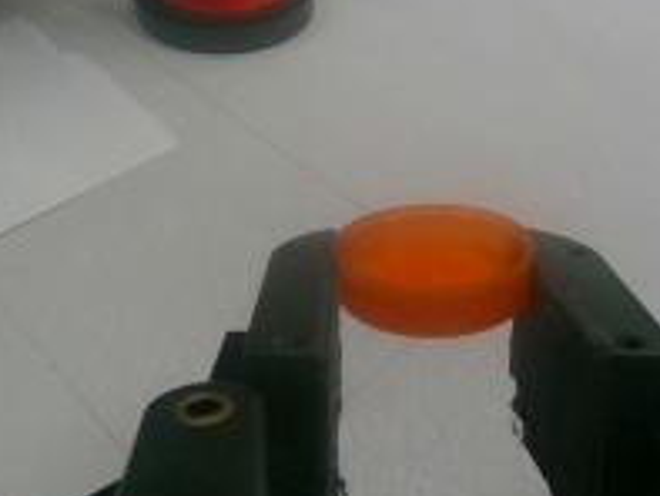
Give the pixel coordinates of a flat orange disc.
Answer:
(433, 266)

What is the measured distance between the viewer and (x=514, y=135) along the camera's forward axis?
0.236 m

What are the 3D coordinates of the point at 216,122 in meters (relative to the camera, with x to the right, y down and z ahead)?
(-0.037, -0.041, 0.238)

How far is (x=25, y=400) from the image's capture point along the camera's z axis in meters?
0.167

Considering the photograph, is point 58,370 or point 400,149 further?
point 400,149

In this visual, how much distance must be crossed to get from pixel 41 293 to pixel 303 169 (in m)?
0.082

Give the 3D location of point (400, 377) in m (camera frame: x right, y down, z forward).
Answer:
(0.017, 0.031, 0.173)

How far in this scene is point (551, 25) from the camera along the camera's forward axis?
28.6cm

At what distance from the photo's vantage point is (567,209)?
0.702 ft

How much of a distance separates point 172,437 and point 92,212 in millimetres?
154

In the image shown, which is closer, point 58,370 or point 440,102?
point 58,370

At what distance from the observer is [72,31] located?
0.273 meters

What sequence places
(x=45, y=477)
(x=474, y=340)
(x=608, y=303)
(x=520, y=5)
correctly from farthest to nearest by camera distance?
(x=520, y=5) > (x=474, y=340) > (x=45, y=477) > (x=608, y=303)

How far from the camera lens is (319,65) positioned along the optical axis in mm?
262

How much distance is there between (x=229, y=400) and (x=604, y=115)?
0.211m

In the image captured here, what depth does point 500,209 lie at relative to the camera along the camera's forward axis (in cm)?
21.2

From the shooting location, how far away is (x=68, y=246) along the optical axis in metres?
0.200
